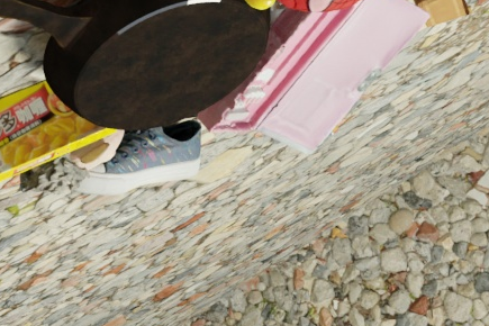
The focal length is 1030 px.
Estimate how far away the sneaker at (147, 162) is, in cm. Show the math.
Opposite edges: (84, 173), (201, 144)
Actual span across the view ≈ 15.7 cm
Span in pixels = √((201 − 84)² + (173 − 144)²) = 121 px
Distance = focal length × actual span ÷ span in pixels = 1030 × 15.7 ÷ 121 = 133.6 cm
